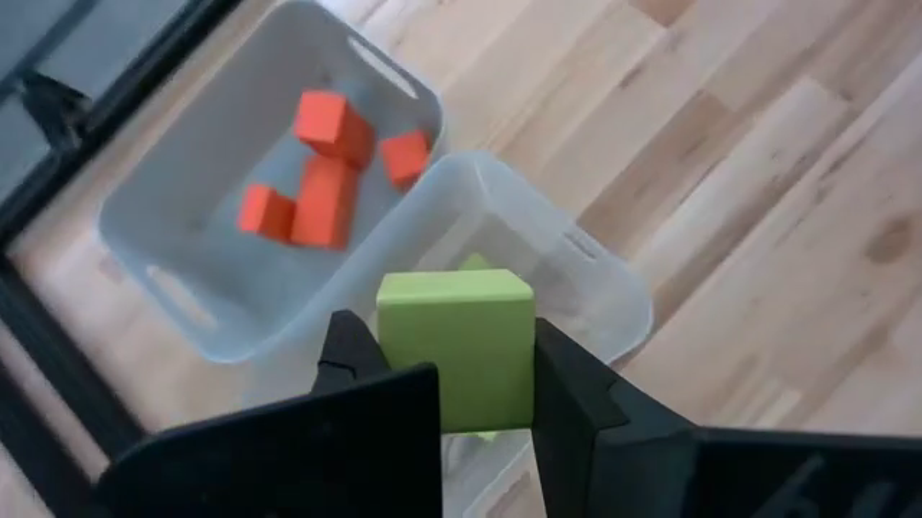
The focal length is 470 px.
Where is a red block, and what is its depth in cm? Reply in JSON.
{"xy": [334, 130], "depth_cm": 28.7}
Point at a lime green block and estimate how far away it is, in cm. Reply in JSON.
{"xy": [455, 315], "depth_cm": 9.1}
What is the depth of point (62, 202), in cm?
37.3
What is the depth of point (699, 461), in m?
0.038
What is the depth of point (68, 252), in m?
0.365
